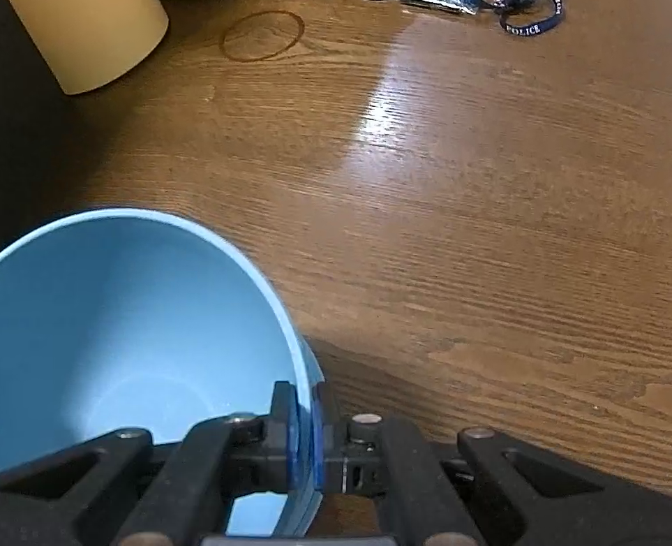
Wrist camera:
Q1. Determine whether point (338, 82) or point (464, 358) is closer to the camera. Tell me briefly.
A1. Point (464, 358) is closer to the camera.

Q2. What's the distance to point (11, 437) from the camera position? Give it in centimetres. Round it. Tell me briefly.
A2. That's 17 centimetres.

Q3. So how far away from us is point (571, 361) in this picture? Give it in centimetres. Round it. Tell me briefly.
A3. It's 27 centimetres away.

